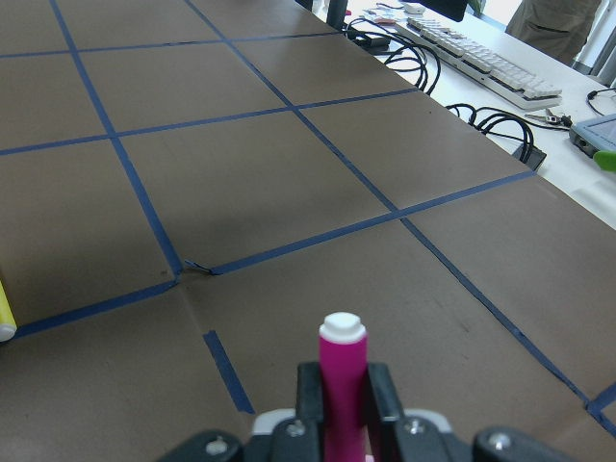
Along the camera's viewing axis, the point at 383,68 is 0.776 metres out.
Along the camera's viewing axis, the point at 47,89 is 0.574 metres out.
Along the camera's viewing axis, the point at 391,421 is 0.120 metres out.
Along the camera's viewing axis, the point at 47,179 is 0.449 metres out.
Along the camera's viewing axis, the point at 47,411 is 0.287 metres out.
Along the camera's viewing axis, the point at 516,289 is 0.430 metres out.
